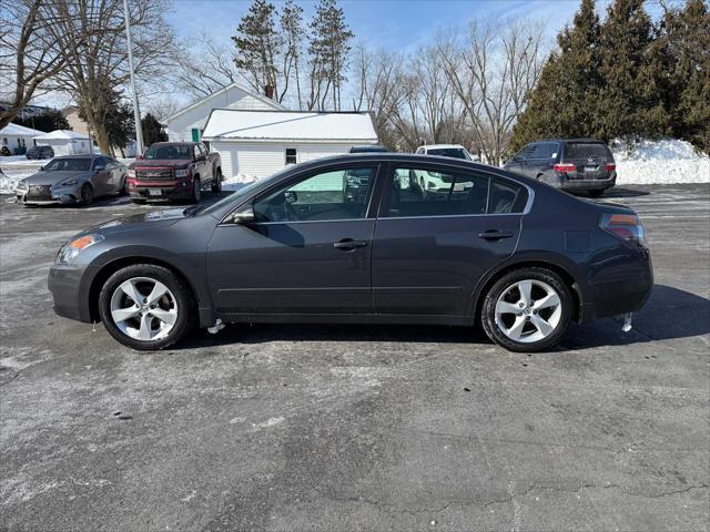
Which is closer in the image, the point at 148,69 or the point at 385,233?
the point at 385,233

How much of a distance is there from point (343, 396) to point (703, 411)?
2281 mm

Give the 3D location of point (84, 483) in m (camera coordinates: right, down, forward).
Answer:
(-1.35, 1.09, 2.48)

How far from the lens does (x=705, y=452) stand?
272cm

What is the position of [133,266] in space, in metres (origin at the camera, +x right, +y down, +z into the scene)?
(-1.74, 0.00, 3.92)

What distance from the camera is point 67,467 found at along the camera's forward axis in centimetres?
261

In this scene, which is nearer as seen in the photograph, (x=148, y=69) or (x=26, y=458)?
(x=26, y=458)

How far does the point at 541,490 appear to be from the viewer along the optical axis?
2.43 m

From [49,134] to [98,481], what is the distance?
74.1 meters

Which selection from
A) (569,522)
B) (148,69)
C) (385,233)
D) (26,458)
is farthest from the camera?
(148,69)

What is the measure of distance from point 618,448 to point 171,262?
3.25 meters

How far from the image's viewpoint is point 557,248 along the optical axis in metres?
3.80

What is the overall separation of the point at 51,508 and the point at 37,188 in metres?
14.5

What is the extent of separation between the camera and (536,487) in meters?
2.45

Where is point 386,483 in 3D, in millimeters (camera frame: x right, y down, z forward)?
(157, 1085, 2479)

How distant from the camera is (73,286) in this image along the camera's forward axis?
156 inches

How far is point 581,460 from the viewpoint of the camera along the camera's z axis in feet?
8.71

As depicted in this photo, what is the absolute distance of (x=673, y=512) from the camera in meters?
2.28

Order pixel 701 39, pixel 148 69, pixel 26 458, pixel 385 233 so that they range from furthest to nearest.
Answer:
pixel 148 69
pixel 701 39
pixel 385 233
pixel 26 458

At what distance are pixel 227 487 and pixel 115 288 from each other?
7.10 ft

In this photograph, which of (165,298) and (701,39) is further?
(701,39)

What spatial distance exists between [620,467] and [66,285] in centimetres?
405

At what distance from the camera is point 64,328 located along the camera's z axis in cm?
457
